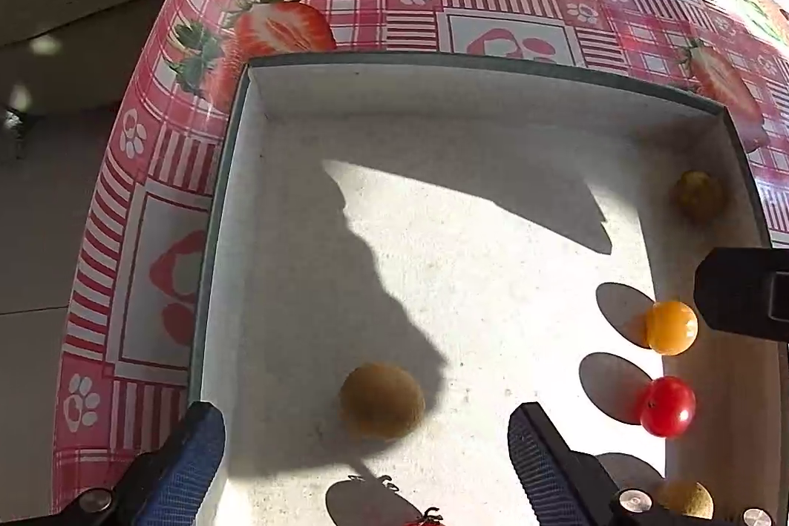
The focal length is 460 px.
**If a pointer landed on the brown round fruit at 381,400 when it was meant for the yellow tomato at 671,327, which direction would correct it, left or right?**
right

**If the camera image were flipped horizontally, on which side of the yellow tomato at 671,327 would the brown round fruit at 381,400 appear, right or left?**
right

